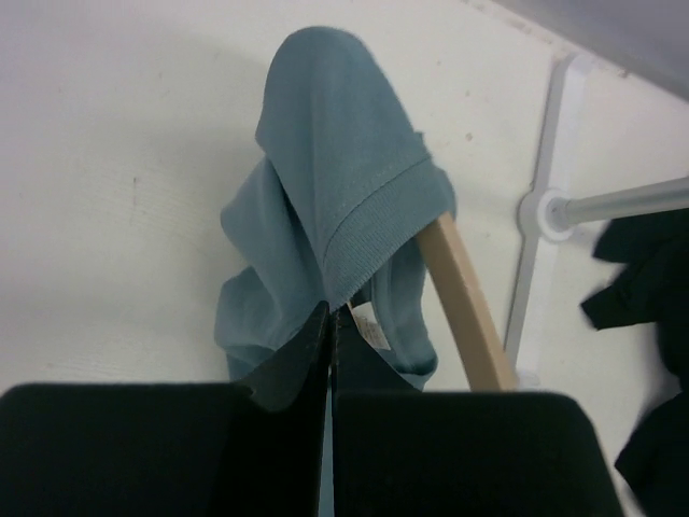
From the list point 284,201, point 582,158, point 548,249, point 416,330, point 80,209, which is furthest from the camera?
point 582,158

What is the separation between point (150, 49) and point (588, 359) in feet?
1.782

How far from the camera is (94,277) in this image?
334 mm

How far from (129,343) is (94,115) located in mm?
188

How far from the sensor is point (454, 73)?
43.9 centimetres

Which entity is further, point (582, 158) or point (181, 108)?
point (582, 158)

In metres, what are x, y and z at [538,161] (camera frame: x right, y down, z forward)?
(0.209, -0.112, 0.464)

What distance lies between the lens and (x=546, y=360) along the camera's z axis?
45.7cm

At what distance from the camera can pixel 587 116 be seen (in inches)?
19.20

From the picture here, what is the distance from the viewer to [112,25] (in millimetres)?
346

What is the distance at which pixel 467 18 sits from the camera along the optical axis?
0.446 metres

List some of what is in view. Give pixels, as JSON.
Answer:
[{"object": "soft blue-grey cotton t-shirt", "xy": [345, 162]}]

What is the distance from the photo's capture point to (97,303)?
1.097 feet

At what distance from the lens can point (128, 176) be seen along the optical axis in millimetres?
345

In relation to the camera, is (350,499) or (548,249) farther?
(548,249)

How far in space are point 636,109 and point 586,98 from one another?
3.08 inches

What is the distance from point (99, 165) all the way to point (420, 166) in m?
0.304

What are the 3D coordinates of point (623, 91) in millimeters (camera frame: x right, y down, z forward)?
(333, -208, 506)
